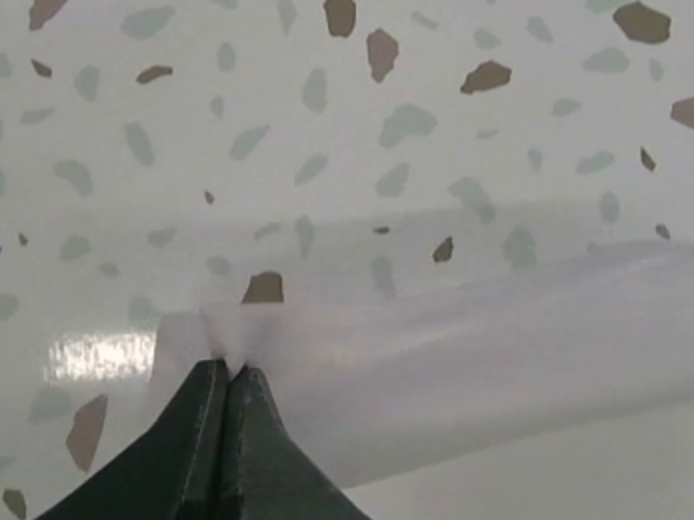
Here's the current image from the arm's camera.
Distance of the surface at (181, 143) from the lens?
0.290m.
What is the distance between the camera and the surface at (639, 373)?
0.280m.
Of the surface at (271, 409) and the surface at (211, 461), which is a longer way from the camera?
The surface at (271, 409).
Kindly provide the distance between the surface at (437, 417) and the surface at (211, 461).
0.192m.
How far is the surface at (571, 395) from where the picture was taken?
0.279m.
